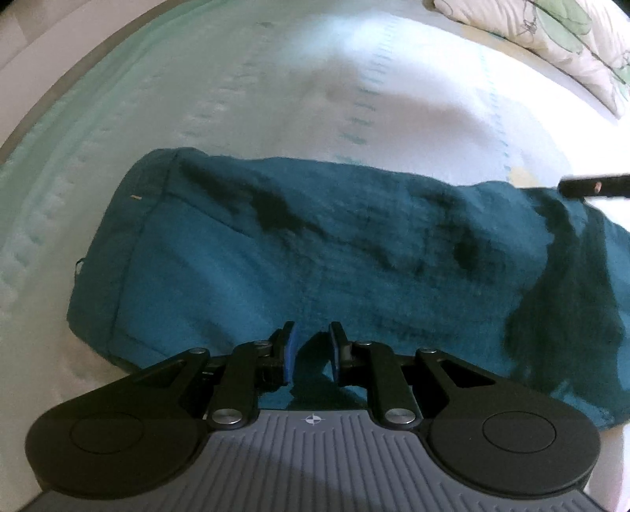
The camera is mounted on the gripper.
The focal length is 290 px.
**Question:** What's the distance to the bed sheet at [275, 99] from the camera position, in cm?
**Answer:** about 24.2 cm

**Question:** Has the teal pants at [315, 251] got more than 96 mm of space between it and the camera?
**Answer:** yes

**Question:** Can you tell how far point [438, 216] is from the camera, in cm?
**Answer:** about 15.7 cm

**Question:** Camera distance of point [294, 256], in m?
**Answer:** about 0.152 m

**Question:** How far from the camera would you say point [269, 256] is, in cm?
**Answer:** about 15.0 cm

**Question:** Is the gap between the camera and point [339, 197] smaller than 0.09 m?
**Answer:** no

